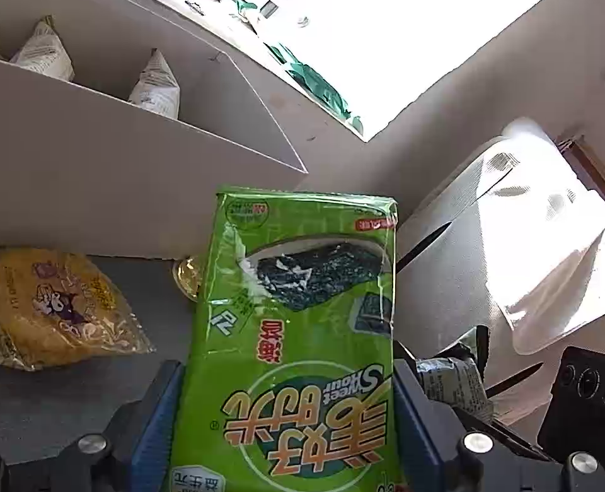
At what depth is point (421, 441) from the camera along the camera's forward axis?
7.9 centimetres

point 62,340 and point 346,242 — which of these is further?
point 62,340

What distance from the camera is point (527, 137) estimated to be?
27.07 inches

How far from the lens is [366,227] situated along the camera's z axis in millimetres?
127

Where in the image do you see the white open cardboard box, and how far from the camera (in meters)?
(54, 158), 0.161 meters

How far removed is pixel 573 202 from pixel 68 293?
30.78 inches

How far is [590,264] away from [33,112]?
796mm

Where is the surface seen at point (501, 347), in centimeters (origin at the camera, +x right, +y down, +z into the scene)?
(38.9, 19.1, 66.3)

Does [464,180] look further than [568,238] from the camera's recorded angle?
Yes

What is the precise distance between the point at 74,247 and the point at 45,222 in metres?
0.036

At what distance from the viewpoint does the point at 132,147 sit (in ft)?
0.613

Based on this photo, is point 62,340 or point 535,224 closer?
point 62,340

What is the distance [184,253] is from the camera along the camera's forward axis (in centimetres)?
31.0

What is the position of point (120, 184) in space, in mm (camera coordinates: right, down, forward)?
(-104, -36, 205)

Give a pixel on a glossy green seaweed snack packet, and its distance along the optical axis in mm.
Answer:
(293, 366), 102 mm

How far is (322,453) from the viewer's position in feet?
0.296

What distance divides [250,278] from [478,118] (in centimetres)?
99.8

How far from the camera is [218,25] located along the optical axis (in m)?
0.503

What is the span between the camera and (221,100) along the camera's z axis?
0.380 meters
